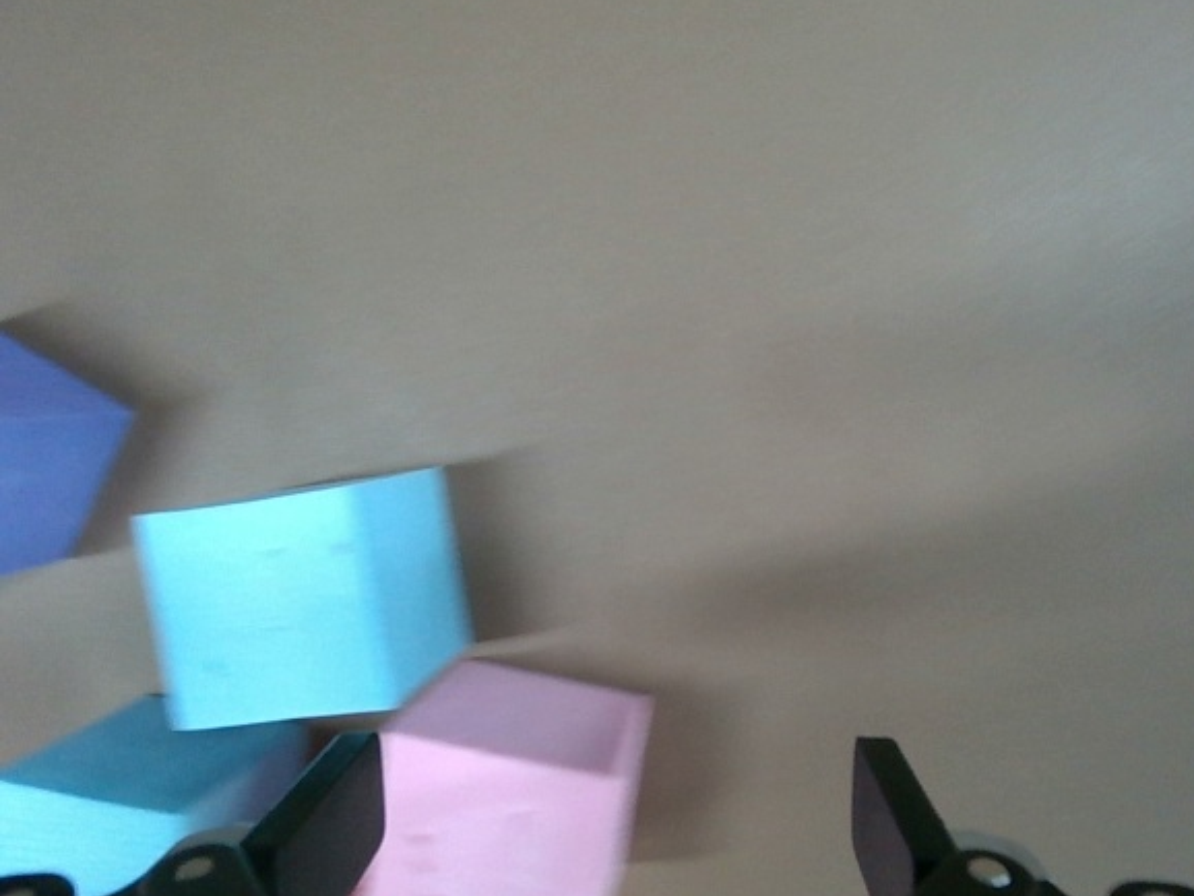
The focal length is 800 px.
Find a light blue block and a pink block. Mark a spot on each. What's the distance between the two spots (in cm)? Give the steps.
Light blue block: pixel (304, 603), depth ≈ 20.7 cm
Pink block: pixel (511, 764), depth ≈ 20.7 cm
Offset across the image ≈ 6.8 cm
Depth offset = 20.7 - 20.7 = 0.0 cm
Total distance = √(offset across the image² + depth offset²) = √(6.8² + 0.0²) = 6.8 cm
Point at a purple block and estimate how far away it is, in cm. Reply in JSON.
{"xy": [63, 430], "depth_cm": 24.5}
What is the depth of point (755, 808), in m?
0.262
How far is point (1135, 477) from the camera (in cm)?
24.0
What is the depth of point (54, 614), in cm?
28.0
